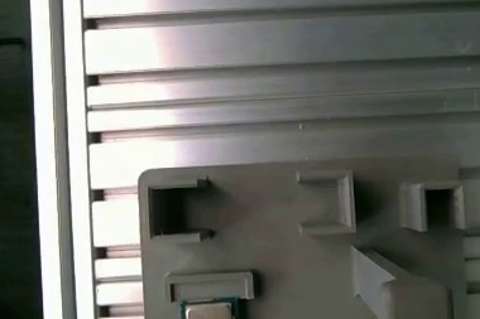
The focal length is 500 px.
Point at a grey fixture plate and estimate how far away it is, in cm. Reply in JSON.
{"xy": [252, 208], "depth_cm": 33.9}
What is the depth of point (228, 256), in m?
0.337
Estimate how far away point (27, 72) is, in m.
1.198
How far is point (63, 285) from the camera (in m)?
0.341
